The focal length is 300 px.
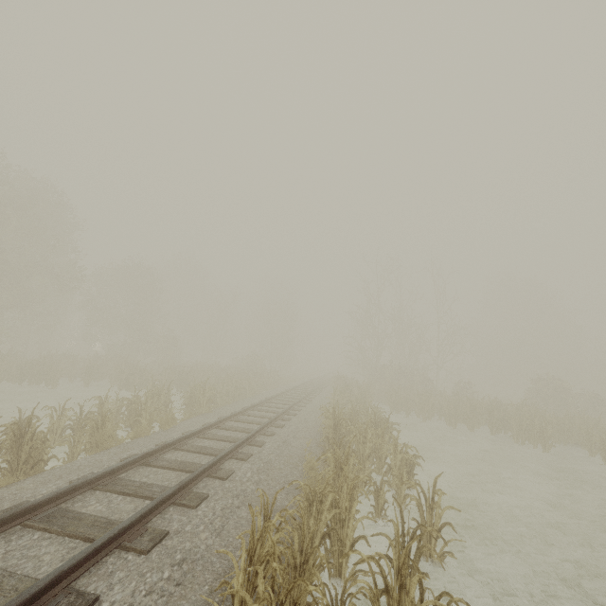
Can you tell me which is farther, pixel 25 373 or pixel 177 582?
pixel 25 373

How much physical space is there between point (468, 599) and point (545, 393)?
24773 millimetres

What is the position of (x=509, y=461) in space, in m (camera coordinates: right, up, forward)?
(8.67, -6.65, 12.70)

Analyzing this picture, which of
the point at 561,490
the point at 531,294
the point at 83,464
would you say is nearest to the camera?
the point at 83,464

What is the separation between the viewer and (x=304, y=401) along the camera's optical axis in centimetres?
1798

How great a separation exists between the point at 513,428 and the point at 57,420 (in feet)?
63.2

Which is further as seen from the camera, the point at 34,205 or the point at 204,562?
the point at 34,205

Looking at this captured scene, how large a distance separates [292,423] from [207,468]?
594 centimetres

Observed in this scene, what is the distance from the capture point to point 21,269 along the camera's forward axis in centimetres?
2292

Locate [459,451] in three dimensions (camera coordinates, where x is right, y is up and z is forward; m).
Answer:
(7.06, -6.67, 13.65)

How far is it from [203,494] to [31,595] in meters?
2.78

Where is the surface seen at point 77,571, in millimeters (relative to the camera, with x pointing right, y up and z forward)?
(-2537, -3016, 3404)

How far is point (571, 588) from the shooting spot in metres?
5.56

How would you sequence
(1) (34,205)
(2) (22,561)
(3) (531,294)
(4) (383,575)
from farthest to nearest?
(3) (531,294), (1) (34,205), (2) (22,561), (4) (383,575)

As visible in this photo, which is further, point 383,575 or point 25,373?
point 25,373

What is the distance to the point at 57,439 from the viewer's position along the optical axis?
9.30 meters

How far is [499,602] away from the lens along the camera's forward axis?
507cm

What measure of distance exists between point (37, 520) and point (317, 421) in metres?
10.3

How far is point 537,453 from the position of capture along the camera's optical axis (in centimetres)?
1420

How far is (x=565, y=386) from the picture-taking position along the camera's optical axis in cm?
2402

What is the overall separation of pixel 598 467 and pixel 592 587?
33.5ft
